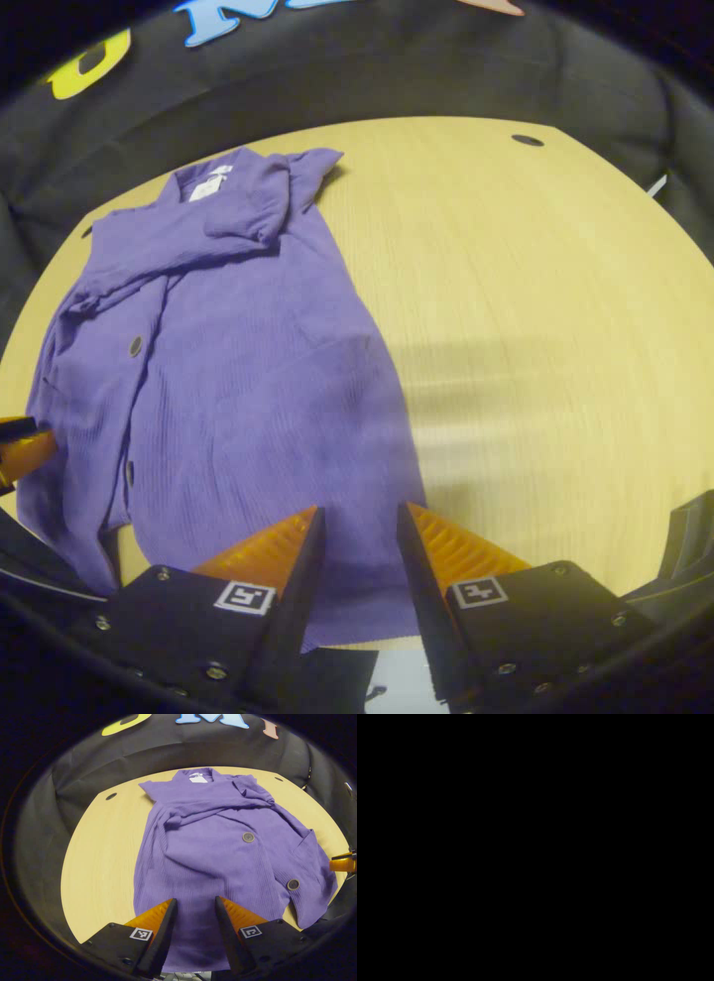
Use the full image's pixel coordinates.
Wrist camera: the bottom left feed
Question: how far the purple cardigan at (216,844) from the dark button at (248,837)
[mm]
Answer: 63

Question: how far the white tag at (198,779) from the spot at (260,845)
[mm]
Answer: 356

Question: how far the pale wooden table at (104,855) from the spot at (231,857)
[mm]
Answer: 261

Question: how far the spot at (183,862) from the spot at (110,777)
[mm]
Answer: 677

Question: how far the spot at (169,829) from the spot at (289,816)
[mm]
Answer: 309

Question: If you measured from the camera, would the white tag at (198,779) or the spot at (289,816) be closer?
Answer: spot at (289,816)

